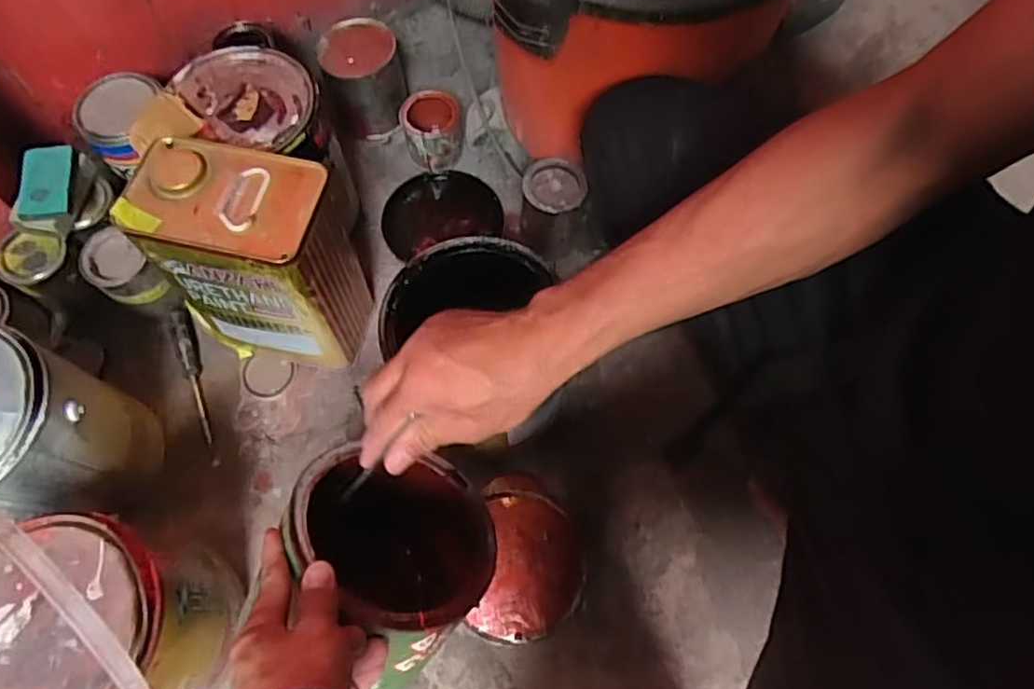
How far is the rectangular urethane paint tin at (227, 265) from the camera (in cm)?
68.1
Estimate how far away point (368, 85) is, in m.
0.820
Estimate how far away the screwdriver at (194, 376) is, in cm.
76.7
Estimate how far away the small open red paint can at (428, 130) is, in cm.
86.1
